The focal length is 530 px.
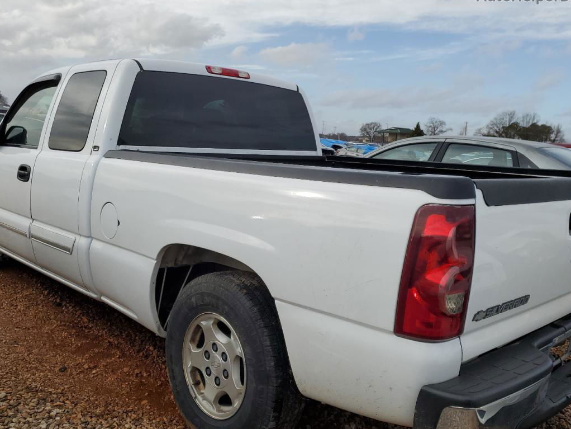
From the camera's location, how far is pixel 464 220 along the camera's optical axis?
1.78m

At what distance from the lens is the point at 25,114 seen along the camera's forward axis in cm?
450

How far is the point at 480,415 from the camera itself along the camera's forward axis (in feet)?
5.83

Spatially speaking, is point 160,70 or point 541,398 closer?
point 541,398

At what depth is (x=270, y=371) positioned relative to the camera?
220cm

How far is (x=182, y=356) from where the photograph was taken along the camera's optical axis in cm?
265

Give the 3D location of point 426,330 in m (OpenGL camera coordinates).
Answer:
(0.48, -0.40, -1.80)

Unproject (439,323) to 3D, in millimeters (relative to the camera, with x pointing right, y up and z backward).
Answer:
(530, -373, -1800)

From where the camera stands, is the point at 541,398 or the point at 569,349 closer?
the point at 541,398

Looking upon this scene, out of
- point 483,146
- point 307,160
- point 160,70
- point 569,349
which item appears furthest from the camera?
point 483,146

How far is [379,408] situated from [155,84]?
2532 mm

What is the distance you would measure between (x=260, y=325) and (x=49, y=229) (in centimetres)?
214

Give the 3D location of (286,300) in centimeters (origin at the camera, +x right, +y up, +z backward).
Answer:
(0, -35, -214)

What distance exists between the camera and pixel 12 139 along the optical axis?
14.5 feet

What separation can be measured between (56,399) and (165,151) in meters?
1.62

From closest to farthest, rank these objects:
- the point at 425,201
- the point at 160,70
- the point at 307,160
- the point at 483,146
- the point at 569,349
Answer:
the point at 425,201 → the point at 569,349 → the point at 160,70 → the point at 307,160 → the point at 483,146

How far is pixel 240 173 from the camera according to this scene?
2.39m

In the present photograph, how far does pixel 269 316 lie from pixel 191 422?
0.78m

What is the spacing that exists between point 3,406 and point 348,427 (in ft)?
6.12

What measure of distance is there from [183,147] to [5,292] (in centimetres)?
245

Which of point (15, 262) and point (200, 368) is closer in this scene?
point (200, 368)

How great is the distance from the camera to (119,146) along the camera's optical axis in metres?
3.37

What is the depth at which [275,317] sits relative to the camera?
7.45ft
